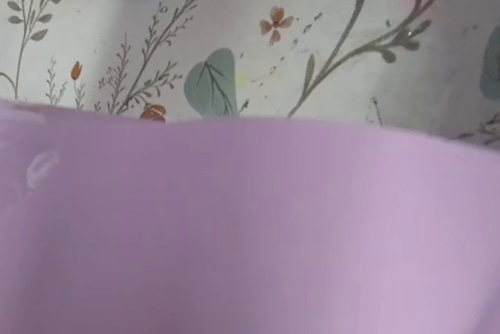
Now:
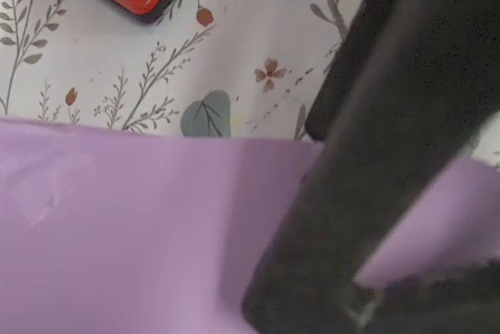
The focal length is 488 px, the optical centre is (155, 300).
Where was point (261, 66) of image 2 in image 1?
[267, 16]
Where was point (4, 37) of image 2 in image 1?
[12, 16]
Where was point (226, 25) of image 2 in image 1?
out of view
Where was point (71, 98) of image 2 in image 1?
[77, 72]
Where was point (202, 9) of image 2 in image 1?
out of view
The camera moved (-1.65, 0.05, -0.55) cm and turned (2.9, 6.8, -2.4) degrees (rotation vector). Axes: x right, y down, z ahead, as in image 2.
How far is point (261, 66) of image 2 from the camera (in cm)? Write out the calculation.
In image 1: (267, 16)
Lens distortion: small, but non-square pixels can throw off triangulation
Depth by eye ~ 16.6 cm
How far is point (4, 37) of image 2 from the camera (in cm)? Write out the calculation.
In image 1: (12, 16)
Lens distortion: small, but non-square pixels can throw off triangulation
Depth by eye ~ 22.2 cm
